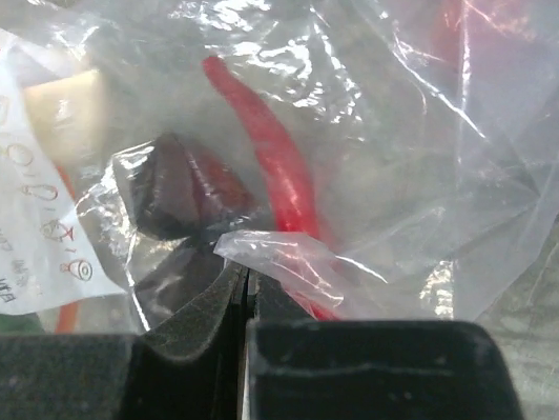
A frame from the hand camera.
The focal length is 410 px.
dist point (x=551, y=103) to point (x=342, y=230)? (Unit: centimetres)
9.6 cm.
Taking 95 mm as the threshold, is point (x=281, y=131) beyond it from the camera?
Yes.
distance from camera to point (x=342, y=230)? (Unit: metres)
0.191 m.
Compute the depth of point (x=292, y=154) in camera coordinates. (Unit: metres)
0.200 m.
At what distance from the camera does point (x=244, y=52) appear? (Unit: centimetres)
21.6 cm.
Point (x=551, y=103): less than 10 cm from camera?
No.
